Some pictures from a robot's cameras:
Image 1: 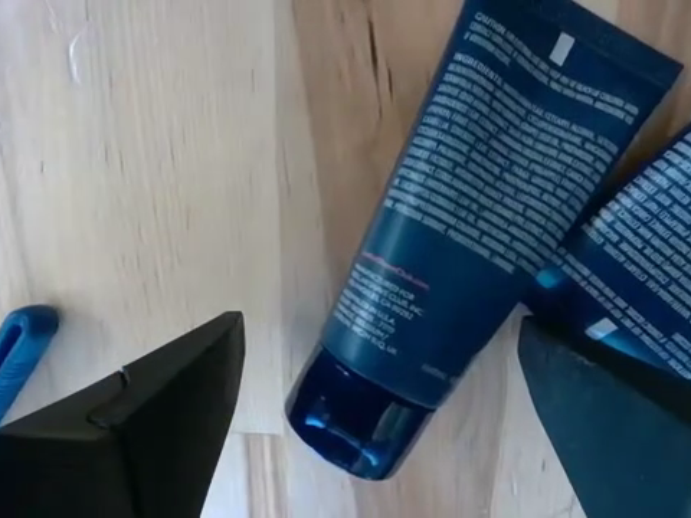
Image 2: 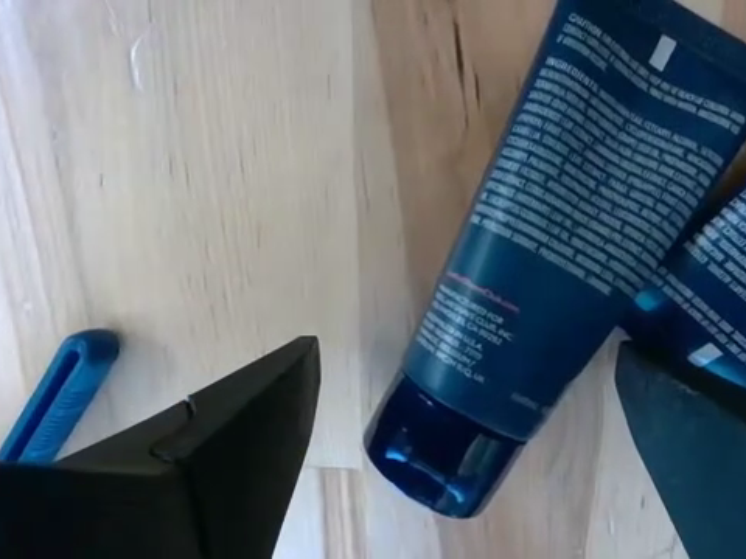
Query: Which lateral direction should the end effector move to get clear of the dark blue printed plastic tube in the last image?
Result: left
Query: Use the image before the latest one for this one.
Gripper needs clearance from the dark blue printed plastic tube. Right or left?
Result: left
